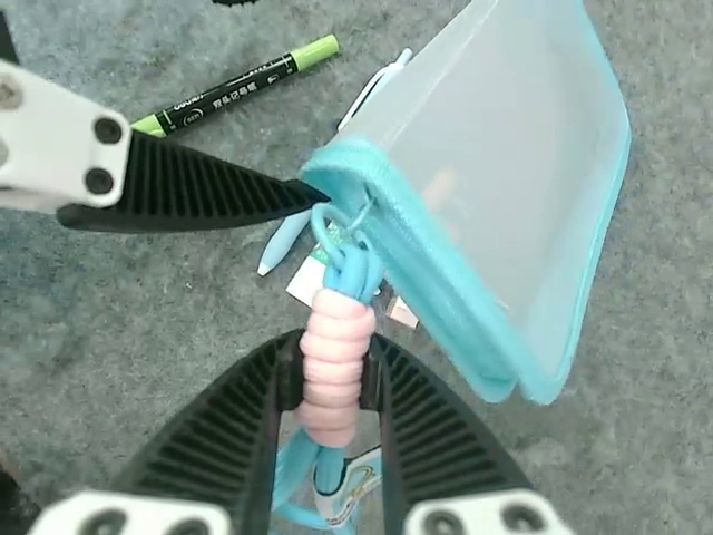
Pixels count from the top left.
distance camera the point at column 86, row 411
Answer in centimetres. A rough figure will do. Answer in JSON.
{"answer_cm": 25}
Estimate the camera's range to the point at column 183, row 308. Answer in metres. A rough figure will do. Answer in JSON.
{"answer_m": 0.26}
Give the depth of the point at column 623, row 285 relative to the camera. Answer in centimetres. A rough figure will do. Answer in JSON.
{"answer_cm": 30}
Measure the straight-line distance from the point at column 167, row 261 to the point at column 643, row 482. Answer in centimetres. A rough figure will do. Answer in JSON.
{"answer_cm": 30}
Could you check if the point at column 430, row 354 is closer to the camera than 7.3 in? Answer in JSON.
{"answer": false}
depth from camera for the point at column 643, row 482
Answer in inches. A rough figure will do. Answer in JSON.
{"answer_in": 12}
